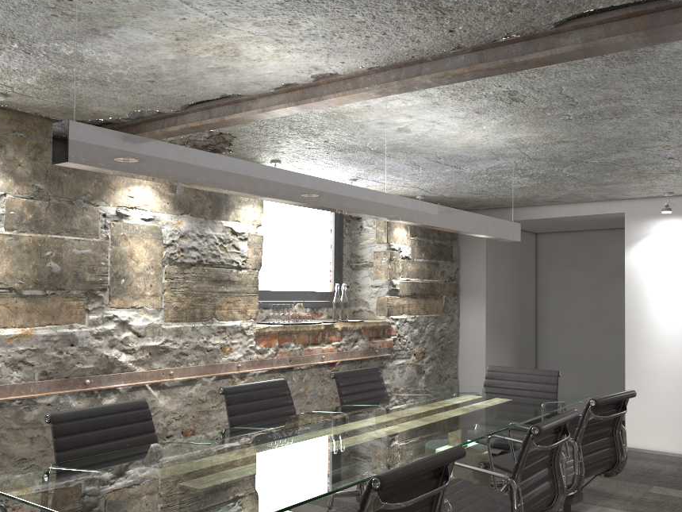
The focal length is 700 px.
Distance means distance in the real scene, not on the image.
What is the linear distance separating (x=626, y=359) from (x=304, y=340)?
2976 millimetres

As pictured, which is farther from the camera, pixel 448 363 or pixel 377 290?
pixel 448 363

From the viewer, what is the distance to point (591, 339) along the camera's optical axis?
7.68m

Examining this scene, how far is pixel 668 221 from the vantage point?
604 cm

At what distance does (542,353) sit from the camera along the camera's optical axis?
800cm

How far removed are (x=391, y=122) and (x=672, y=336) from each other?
375 centimetres

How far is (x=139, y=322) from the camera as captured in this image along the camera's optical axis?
387 centimetres

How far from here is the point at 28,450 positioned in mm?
3309

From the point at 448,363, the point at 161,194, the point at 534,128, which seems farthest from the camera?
the point at 448,363

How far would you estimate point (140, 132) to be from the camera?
3.56 metres

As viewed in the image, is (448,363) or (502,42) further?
(448,363)

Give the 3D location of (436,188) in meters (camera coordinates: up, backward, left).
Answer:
(0.54, -5.72, -0.77)

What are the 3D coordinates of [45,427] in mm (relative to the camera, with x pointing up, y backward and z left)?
(-839, -3379, 1446)

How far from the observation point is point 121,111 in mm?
3354

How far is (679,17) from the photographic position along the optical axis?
212 centimetres

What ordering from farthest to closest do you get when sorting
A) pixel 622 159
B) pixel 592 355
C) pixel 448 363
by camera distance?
1. pixel 592 355
2. pixel 448 363
3. pixel 622 159

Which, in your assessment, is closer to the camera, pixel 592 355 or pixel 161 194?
pixel 161 194

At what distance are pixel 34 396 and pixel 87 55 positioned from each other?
1.66m

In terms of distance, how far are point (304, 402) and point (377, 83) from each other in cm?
291

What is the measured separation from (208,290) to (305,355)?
105 cm

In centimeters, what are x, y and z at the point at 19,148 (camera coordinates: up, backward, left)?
(52, -334, 154)

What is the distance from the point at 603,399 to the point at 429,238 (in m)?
3.54

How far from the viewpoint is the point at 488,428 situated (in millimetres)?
3088
